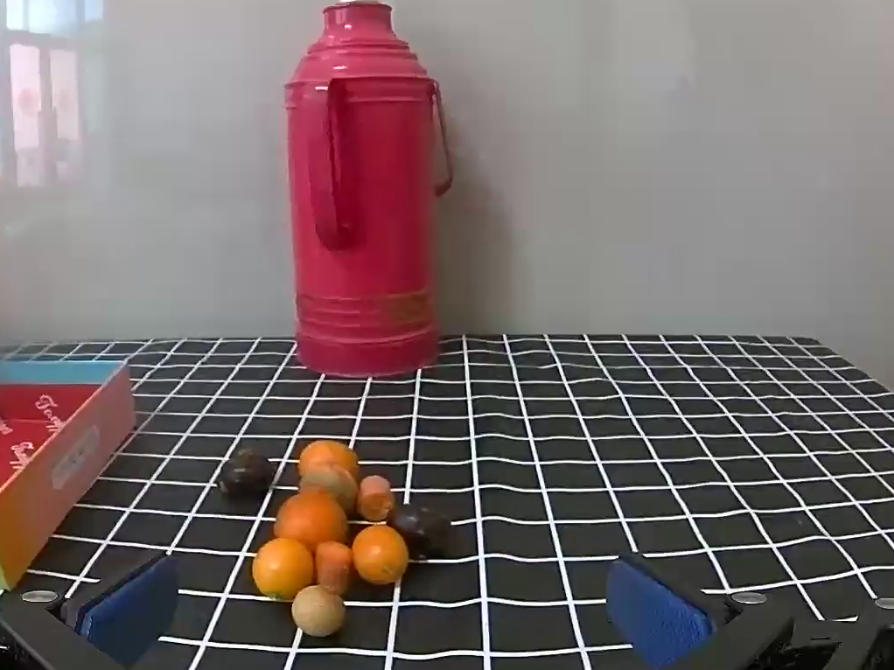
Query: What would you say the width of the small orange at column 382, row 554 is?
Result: 2.8 cm
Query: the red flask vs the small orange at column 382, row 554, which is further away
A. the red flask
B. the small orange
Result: A
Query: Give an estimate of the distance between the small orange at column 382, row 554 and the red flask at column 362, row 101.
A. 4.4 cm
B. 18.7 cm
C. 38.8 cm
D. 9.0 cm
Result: C
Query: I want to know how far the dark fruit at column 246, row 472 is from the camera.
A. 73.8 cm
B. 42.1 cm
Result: B
